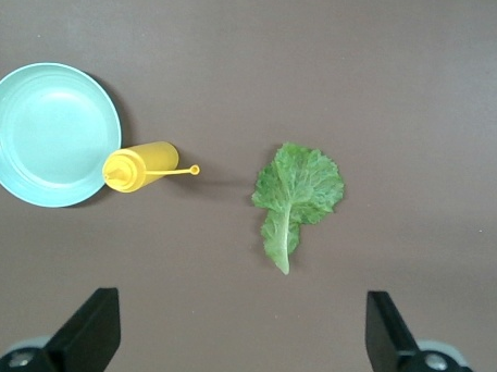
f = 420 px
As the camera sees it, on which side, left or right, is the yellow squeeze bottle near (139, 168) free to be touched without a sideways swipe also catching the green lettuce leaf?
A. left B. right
A
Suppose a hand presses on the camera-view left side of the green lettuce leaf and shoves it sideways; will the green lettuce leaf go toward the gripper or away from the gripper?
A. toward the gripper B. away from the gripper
B
